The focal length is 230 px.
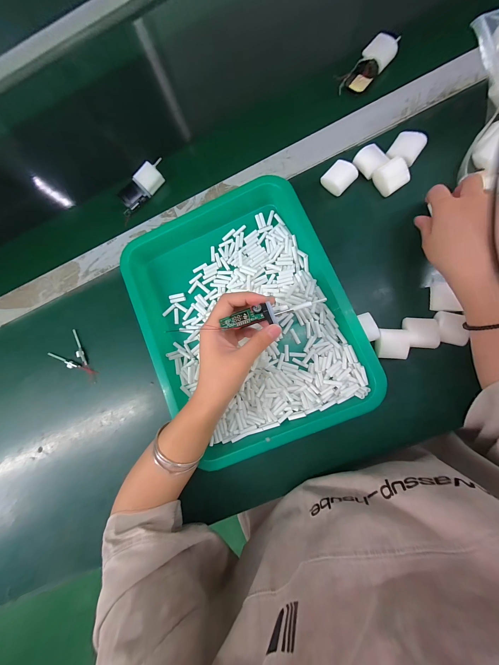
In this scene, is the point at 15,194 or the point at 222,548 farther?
the point at 15,194

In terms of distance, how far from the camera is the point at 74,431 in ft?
1.121

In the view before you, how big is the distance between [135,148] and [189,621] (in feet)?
4.253

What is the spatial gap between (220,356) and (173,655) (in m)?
0.227

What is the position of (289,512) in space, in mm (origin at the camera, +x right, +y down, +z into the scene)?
(46, 205, 262)

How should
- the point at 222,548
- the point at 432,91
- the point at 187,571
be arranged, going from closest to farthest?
the point at 187,571, the point at 222,548, the point at 432,91

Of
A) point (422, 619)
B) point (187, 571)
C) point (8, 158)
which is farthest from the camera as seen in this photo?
point (8, 158)

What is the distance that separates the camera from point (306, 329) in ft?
1.015

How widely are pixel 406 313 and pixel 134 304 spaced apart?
0.368 meters

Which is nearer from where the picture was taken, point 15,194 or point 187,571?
point 187,571

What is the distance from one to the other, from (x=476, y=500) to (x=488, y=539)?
2.5 cm

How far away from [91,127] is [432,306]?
1147 millimetres

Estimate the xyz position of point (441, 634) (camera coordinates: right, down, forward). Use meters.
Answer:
(0.105, 0.165, 0.126)

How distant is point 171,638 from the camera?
0.181 meters

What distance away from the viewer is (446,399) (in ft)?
0.933

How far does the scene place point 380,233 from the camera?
0.313m

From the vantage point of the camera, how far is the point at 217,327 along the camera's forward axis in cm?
22.0

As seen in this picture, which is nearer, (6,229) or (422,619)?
(422,619)

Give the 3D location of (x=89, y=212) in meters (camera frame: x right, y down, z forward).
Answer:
(-0.660, -0.497, 0.950)

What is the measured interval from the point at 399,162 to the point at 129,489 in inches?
20.18

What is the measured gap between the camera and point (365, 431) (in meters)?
0.286

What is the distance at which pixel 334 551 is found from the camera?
0.190m

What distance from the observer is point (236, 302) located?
221 millimetres
